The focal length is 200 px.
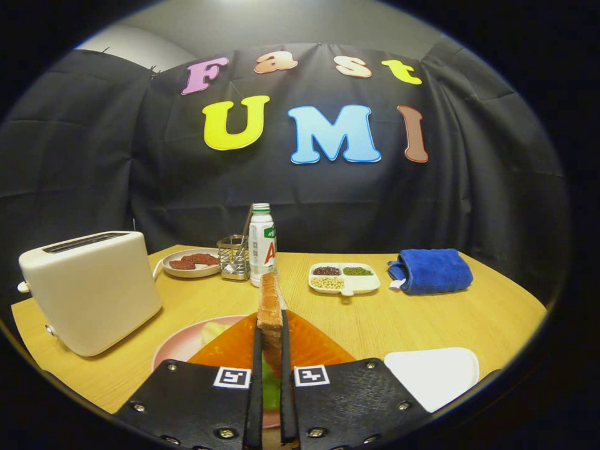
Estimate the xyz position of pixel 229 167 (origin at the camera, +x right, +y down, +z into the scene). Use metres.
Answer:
(-0.283, -0.278, 0.780)

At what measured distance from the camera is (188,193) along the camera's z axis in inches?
31.75

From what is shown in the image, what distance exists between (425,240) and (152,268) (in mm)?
1005

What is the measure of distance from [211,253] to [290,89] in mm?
846

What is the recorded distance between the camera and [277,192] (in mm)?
773

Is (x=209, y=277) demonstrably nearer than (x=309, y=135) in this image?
Yes

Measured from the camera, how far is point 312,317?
1.075ft

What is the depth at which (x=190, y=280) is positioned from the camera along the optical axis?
45.5 cm

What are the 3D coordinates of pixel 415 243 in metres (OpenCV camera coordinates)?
(0.480, 0.080, 0.743)

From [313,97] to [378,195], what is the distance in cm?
54.5

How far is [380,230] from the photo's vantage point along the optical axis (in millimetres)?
747

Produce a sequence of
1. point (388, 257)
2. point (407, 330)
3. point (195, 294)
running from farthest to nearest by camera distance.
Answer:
point (388, 257) > point (195, 294) > point (407, 330)

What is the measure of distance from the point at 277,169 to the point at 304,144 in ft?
0.504

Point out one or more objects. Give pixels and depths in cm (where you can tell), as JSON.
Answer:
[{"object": "toaster", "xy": [90, 290]}, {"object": "orange sheet", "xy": [317, 346], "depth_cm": 9.0}, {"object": "white tray", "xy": [432, 374]}, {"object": "worktop", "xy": [429, 313], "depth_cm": 30.0}, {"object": "pink plate", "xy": [179, 344], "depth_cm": 19.2}]

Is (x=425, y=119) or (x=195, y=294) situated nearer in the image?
(x=195, y=294)

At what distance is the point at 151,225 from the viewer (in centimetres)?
84.3

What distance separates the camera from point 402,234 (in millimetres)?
743

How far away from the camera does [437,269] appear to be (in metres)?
0.378
